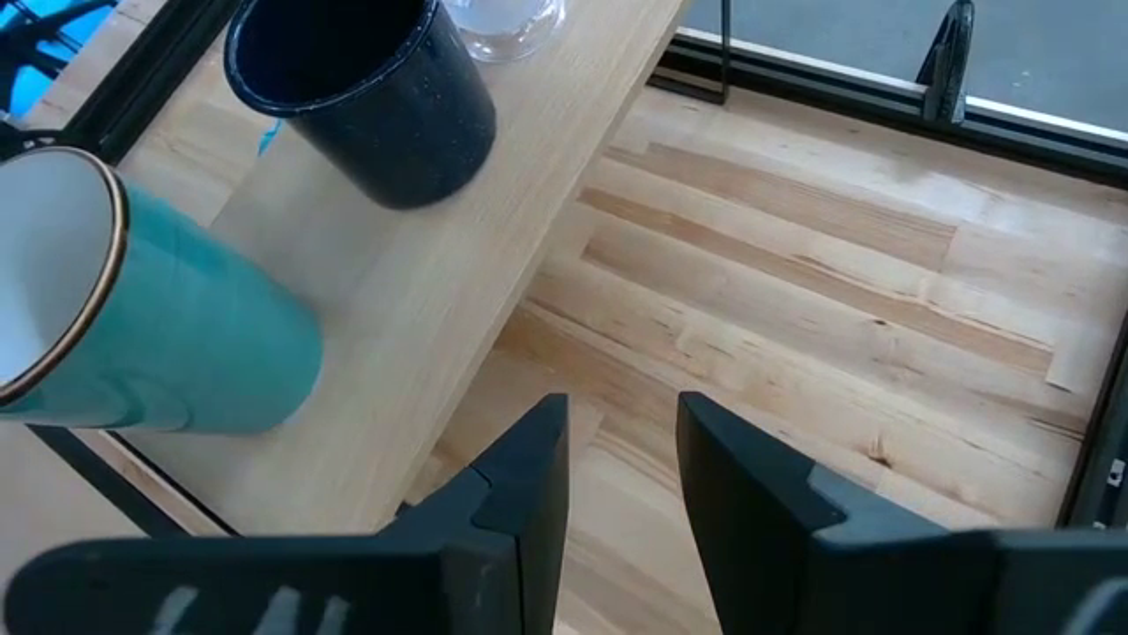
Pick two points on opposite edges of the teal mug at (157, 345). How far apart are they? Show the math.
Actual span ≈ 9.1 cm
Edges: (154, 426), (163, 201)
Apparent span = √((163 − 154)² + (426 − 201)²) = 225 px
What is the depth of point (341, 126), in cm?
23.1
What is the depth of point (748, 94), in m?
0.457
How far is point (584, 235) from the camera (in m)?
0.447
